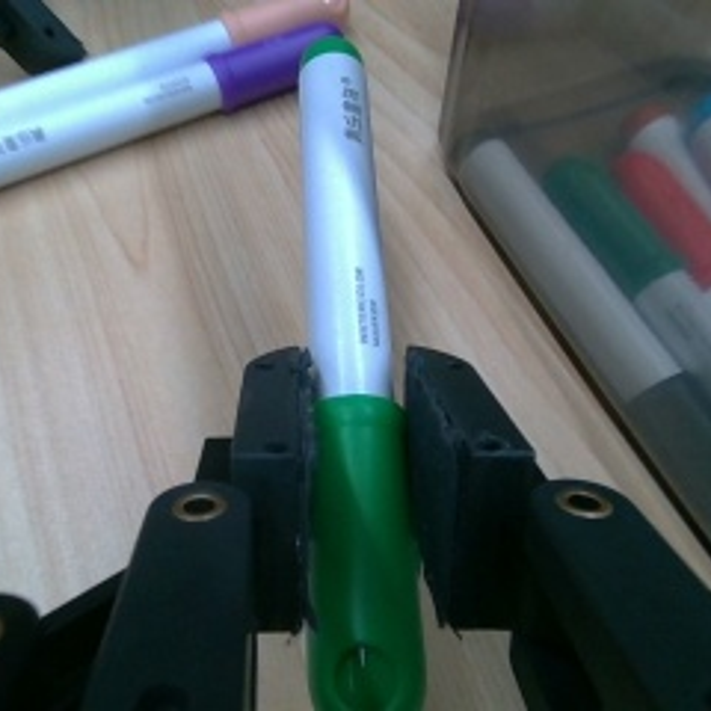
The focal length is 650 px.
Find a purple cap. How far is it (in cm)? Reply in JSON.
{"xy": [256, 66], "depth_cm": 19.8}
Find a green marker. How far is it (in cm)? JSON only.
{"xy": [365, 641], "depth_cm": 8.2}
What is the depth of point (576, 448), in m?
0.16
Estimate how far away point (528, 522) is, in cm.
6.9
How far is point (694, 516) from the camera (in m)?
0.15
